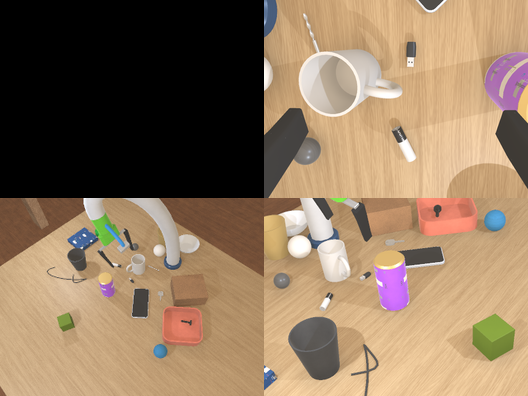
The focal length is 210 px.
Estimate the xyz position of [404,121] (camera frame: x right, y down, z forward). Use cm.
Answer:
(1.2, 3.1, 29.6)

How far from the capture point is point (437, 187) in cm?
31.3

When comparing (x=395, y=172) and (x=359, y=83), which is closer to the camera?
(x=359, y=83)

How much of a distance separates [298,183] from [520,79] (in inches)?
14.17

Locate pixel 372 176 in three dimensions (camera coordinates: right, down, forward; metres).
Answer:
(-0.037, 0.119, 0.329)

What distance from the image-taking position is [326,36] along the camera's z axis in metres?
0.287

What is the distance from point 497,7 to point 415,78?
123 millimetres

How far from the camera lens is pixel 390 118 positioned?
0.299m

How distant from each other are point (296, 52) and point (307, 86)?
9.9 cm

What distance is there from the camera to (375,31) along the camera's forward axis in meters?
0.273

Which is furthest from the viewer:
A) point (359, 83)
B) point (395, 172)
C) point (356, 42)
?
point (395, 172)

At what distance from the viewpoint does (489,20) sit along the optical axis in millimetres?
246

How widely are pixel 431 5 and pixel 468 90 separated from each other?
112 millimetres

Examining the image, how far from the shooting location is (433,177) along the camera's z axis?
31.0cm

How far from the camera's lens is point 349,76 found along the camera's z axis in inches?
11.43

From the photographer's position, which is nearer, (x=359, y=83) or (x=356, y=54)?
(x=359, y=83)

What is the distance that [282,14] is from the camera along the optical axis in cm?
29.0

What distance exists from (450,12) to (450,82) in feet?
0.277

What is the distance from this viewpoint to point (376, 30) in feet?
0.894

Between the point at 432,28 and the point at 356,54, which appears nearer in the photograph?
the point at 356,54

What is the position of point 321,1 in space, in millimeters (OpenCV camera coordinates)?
(-96, -125, 276)

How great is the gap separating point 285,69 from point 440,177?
0.893 ft

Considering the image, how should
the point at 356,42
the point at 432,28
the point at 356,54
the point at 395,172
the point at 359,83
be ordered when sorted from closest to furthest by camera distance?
the point at 359,83, the point at 356,54, the point at 432,28, the point at 356,42, the point at 395,172
